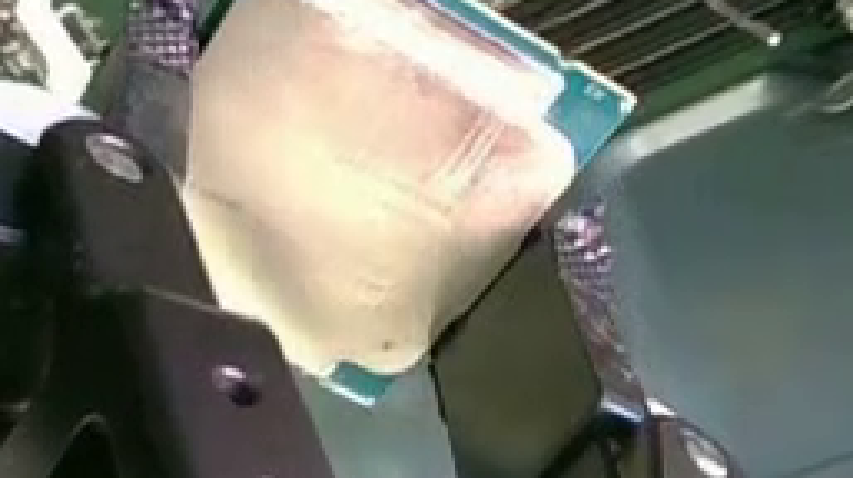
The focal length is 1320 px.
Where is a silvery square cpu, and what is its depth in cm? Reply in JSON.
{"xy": [370, 167], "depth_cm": 14.4}
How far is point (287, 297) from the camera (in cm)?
15.5
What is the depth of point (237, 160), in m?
0.144
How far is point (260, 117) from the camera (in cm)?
14.1
